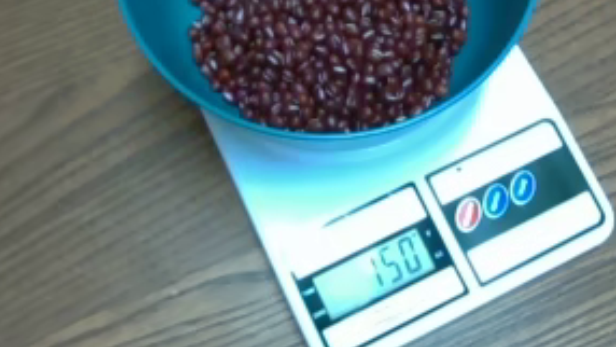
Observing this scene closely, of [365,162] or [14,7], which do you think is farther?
[14,7]

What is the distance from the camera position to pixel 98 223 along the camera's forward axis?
0.35 meters

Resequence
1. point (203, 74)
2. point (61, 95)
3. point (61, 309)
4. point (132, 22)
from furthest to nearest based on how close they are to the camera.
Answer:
point (61, 95) → point (61, 309) → point (203, 74) → point (132, 22)

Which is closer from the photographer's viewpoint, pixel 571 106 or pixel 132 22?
pixel 132 22

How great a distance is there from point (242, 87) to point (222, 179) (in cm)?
6.3

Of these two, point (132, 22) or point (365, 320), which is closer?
point (132, 22)

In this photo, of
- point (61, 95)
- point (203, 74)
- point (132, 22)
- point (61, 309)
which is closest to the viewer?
point (132, 22)

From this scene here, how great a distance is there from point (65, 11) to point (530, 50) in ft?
0.82

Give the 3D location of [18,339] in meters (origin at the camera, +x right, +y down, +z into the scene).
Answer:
(-0.134, 0.076, 0.333)

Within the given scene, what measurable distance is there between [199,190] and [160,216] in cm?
2.2

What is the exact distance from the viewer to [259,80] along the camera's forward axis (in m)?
0.30

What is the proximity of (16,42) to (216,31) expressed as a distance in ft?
0.43

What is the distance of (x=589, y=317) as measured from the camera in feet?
1.06

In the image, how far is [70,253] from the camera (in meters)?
0.34

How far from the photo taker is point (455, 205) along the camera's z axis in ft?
1.05

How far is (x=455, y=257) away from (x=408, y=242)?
22 mm

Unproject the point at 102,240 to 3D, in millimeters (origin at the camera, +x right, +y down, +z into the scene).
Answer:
(-99, 32, 344)

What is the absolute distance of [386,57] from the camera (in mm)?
299

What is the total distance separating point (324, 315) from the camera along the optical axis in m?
0.31

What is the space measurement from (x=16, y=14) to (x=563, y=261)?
0.31 metres

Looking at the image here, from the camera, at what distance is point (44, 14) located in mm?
382

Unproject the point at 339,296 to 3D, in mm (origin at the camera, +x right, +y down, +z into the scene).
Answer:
(14, 54, 314)

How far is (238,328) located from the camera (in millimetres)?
329
